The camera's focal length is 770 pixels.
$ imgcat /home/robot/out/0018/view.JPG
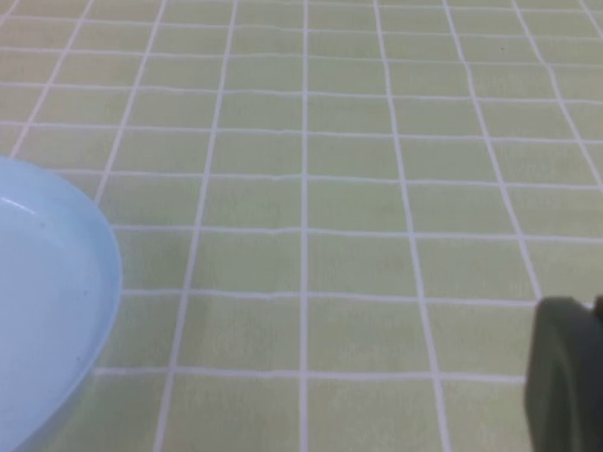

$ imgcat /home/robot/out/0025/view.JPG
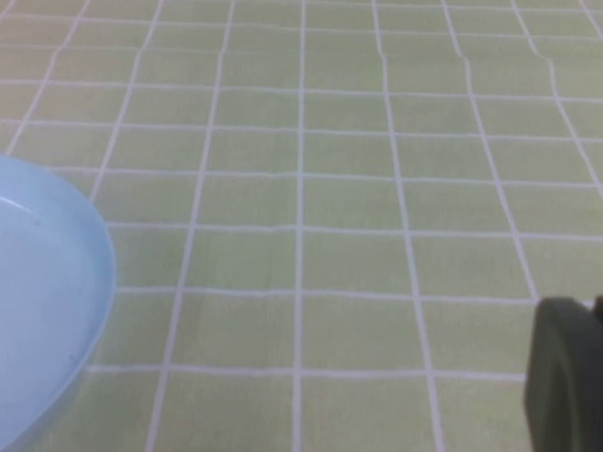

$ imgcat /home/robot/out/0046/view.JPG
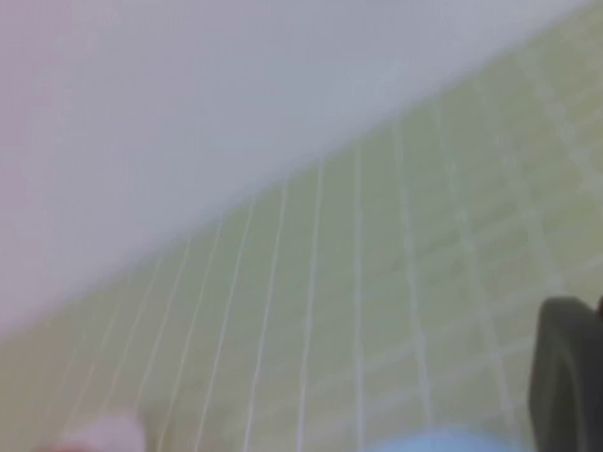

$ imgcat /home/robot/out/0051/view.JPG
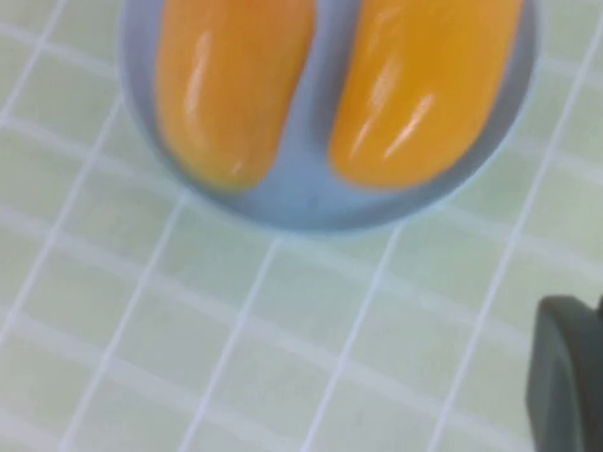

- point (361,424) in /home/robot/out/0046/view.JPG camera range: 20.9in
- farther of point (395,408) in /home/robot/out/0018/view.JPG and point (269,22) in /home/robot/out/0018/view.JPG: point (269,22) in /home/robot/out/0018/view.JPG
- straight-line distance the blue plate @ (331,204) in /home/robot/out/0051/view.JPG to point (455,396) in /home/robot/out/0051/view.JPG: 4.0in
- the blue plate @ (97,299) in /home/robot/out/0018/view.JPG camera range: 13.2in
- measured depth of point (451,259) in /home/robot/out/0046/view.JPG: 24.2in
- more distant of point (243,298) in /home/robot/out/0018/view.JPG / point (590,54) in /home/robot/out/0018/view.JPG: point (590,54) in /home/robot/out/0018/view.JPG
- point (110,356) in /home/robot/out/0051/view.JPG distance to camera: 14.1in
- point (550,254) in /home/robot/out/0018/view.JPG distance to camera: 15.1in
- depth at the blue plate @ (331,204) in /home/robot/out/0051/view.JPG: 13.8in
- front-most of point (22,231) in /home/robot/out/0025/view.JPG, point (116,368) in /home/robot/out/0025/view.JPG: point (116,368) in /home/robot/out/0025/view.JPG
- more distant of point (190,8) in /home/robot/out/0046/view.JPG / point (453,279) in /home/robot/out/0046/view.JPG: point (190,8) in /home/robot/out/0046/view.JPG
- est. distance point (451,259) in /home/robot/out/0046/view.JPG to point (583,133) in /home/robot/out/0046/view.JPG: 6.1in
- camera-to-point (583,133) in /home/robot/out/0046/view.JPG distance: 25.0in
